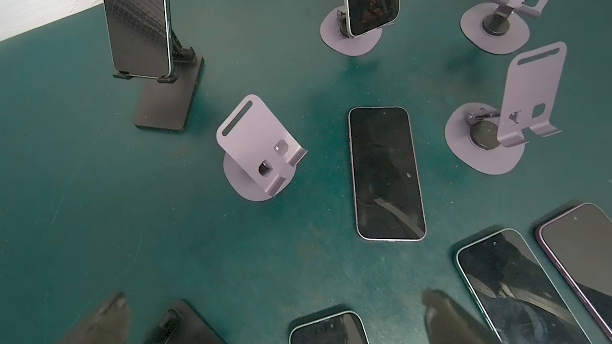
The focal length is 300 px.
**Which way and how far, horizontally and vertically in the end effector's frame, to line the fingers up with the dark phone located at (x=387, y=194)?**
12.7 cm to the right, then 11.4 cm down

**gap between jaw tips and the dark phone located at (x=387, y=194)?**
27.0 cm

